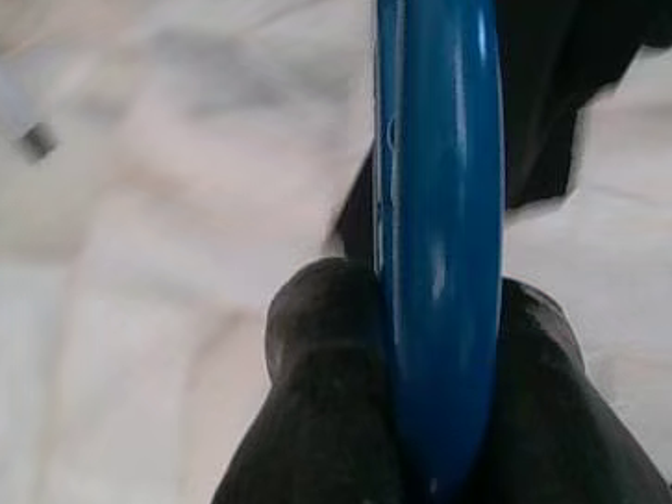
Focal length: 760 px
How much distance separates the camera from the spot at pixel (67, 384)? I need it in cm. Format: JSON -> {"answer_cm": 81.1}
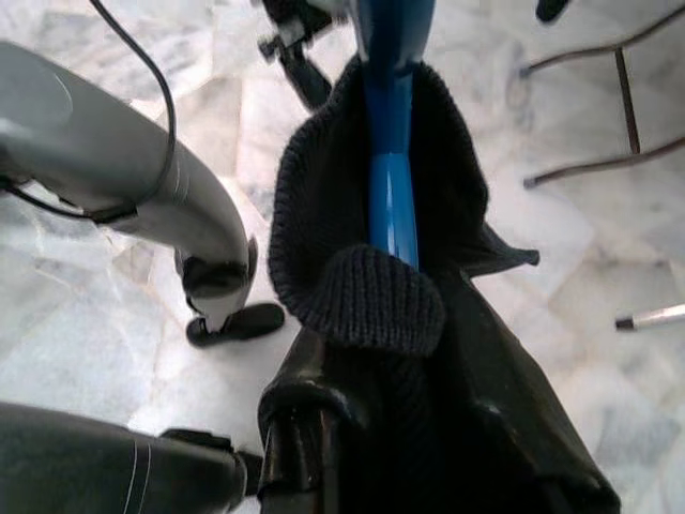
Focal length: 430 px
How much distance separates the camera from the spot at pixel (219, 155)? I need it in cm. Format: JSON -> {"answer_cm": 105.9}
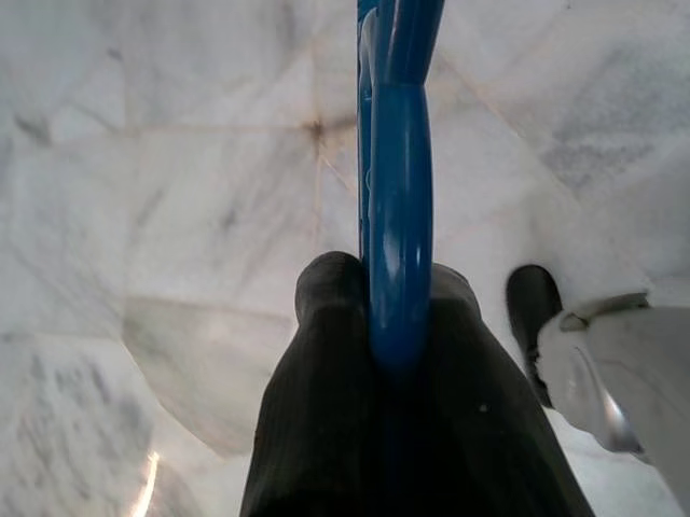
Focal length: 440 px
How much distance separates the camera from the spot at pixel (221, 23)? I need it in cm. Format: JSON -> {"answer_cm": 79.3}
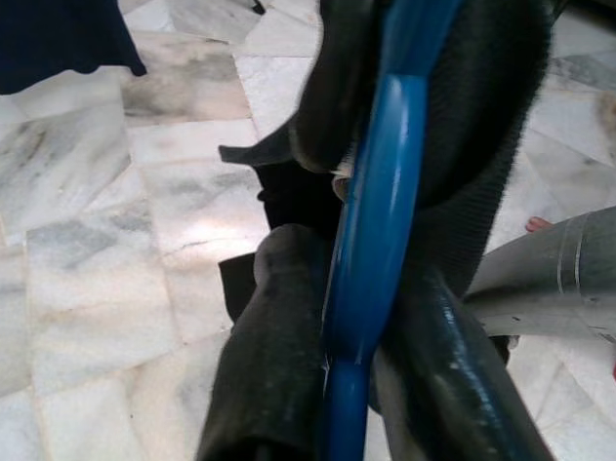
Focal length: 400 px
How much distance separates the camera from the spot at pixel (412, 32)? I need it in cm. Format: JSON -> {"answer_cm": 6.3}
